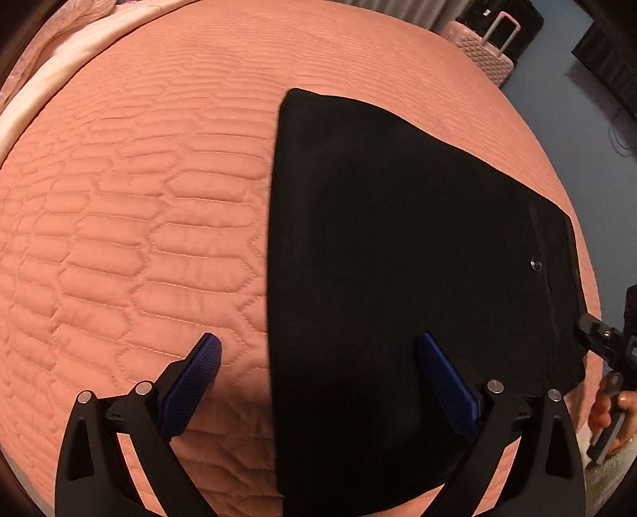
The z-distance from the camera to point (389, 125) is 15.8 cm.
Depth-wise, point (485, 205) exceeds point (330, 160) by 2.6 cm.
Between point (419, 159) and point (310, 167), the one that lies farther from the camera is point (419, 159).
